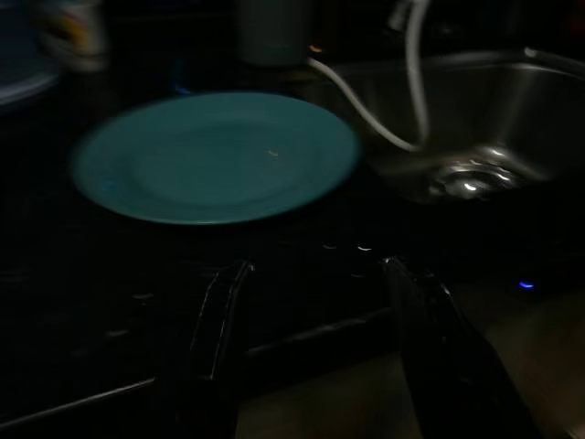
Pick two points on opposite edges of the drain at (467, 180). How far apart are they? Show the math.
Actual size ≈ 14.3 cm
Edge pixels: (430, 180), (521, 180)
Size in pixels = 521 - 430 = 91 px
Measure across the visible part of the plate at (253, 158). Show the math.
Actual size ≈ 21.9 cm
Edge pixels: (74, 158), (356, 158)
Size in pixels = 356 - 74 = 282 px
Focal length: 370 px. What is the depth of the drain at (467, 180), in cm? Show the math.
Distance = focal length * actual size / size in pixels = 370 * 14.3 / 91 = 58.1 cm
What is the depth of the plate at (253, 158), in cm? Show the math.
Distance = focal length * actual size / size in pixels = 370 * 21.9 / 282 = 28.7 cm
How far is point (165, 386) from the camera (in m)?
0.065
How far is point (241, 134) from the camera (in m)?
0.351
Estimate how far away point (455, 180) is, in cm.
63.1
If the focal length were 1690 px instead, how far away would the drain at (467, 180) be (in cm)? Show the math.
Distance = focal length * actual size / size in pixels = 1690 * 14.3 / 91 = 265.6 cm
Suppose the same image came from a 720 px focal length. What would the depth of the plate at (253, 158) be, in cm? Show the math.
Distance = focal length * actual size / size in pixels = 720 * 21.9 / 282 = 55.9 cm
